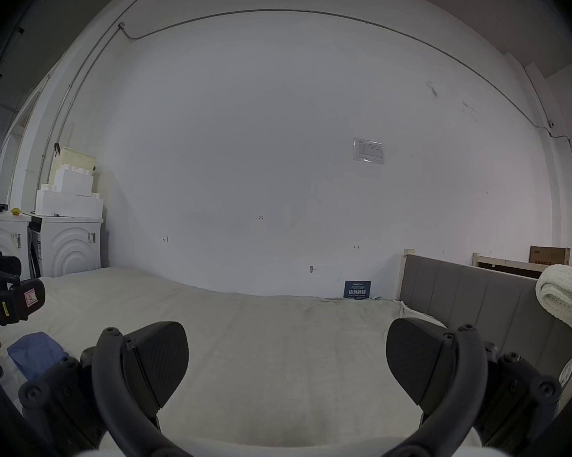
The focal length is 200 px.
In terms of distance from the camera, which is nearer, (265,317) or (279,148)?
(265,317)

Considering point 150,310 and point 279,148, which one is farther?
point 279,148

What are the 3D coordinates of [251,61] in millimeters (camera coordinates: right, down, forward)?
(-277, -1329, 1174)

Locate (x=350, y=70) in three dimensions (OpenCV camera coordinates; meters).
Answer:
(0.504, -1.255, 1.167)

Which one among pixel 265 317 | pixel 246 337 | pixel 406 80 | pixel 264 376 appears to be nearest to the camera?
pixel 264 376

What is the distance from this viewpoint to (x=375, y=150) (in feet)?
3.834

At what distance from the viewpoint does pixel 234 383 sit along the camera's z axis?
1.268 feet

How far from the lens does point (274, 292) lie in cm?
116.6

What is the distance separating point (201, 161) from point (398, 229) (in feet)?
4.532

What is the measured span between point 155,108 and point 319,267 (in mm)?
1761

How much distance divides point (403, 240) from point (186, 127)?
1.708 m

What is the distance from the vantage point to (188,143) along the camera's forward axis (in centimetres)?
117.9

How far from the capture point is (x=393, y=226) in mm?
1168

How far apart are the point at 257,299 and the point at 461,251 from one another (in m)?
1.581

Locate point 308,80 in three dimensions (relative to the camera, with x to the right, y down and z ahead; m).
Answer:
(0.161, -1.086, 1.170)

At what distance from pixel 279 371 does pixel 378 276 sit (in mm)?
945

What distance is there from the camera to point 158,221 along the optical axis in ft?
3.872

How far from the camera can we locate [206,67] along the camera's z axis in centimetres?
117.6

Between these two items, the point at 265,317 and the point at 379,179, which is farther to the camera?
the point at 379,179

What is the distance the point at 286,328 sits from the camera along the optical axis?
28.47 inches

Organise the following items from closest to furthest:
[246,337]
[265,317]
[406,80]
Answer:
[246,337] < [265,317] < [406,80]

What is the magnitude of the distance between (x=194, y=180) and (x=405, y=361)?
134.4cm

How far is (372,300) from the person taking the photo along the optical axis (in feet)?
3.475
